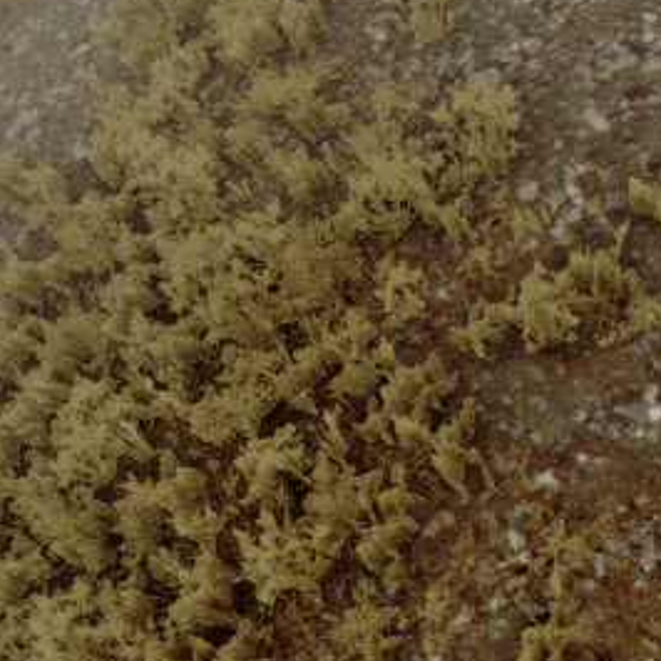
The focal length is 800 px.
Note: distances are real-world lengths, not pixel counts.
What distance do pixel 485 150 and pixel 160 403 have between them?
294 cm

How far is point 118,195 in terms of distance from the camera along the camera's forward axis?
7.04m

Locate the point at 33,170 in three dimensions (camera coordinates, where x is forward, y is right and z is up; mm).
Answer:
(8228, -2836, 1572)

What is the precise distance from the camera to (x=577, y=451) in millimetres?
4497

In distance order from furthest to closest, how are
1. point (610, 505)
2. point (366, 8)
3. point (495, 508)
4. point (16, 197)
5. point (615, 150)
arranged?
point (16, 197) > point (366, 8) > point (615, 150) > point (495, 508) > point (610, 505)

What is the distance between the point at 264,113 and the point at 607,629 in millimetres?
5204

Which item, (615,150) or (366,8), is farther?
(366,8)

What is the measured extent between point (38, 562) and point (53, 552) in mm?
378

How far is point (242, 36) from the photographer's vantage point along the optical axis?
7.46 m

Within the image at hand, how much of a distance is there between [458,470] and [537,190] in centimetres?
218

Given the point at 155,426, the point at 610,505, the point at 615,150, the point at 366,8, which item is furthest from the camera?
the point at 366,8

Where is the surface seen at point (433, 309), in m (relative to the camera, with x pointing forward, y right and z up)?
(5.43, 0.74, 0.14)

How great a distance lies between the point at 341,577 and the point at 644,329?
2367 millimetres

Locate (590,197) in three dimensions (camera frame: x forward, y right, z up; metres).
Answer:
(5.35, 1.83, 0.93)

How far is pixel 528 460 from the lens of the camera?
15.1ft

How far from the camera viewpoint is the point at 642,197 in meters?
4.99

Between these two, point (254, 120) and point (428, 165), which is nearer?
point (428, 165)

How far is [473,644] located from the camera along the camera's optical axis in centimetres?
422

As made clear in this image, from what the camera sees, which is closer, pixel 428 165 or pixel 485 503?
pixel 485 503

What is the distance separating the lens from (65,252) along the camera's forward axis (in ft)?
22.2

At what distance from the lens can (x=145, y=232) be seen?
7.07 metres

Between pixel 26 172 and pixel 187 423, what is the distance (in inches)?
131

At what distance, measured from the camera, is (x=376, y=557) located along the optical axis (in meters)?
4.58
